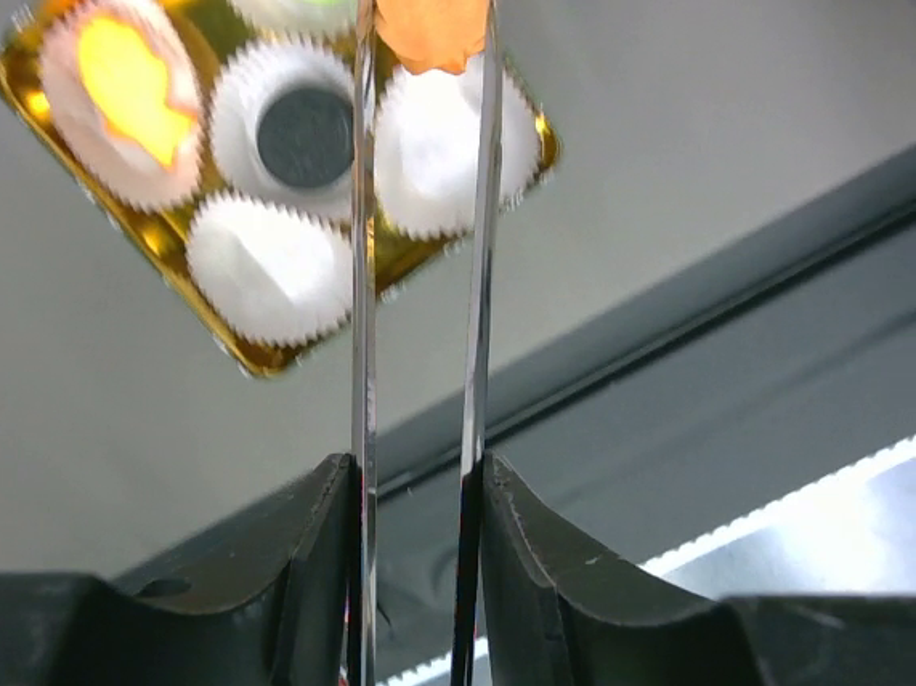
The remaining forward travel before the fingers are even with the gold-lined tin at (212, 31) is 20.0 cm.
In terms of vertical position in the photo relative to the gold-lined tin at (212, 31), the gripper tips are further down.
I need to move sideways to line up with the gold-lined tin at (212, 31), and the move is 8.6 cm left.
